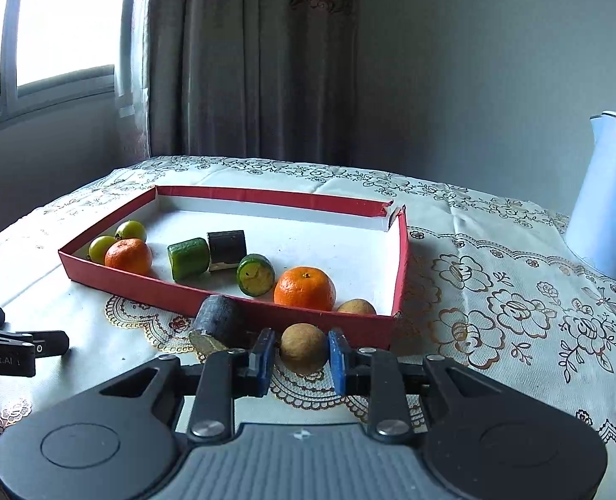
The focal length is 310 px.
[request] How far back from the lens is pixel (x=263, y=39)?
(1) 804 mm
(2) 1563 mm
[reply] 1
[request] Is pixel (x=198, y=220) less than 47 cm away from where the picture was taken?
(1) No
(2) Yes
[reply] 2
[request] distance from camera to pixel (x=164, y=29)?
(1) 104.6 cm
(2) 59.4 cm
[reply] 2
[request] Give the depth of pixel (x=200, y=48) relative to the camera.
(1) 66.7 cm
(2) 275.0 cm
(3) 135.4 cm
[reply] 1
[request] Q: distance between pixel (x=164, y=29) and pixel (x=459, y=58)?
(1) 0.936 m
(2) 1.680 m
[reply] 1
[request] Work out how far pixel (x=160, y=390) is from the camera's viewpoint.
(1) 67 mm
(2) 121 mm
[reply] 1
